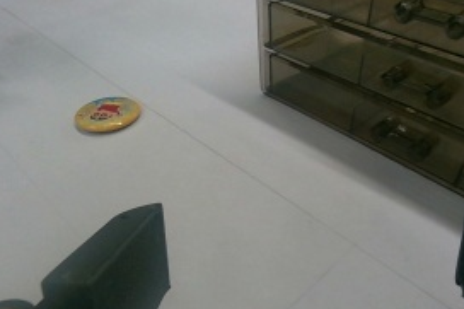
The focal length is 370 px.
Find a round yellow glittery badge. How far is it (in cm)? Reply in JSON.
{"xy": [113, 113], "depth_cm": 25.5}
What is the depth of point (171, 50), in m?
0.34
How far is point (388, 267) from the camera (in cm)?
17.5
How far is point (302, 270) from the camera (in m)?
0.17
